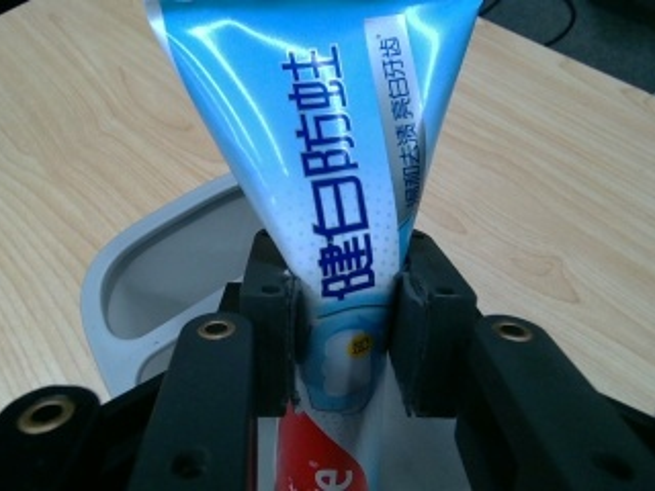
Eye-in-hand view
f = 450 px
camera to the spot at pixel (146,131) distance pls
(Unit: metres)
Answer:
0.305
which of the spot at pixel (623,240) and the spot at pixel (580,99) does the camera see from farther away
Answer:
spot at pixel (580,99)
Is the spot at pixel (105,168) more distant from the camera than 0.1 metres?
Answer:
yes
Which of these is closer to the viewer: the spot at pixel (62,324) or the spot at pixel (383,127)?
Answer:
spot at pixel (383,127)
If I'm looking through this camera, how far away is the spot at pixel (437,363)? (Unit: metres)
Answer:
0.076
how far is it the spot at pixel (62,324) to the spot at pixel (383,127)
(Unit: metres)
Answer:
0.236
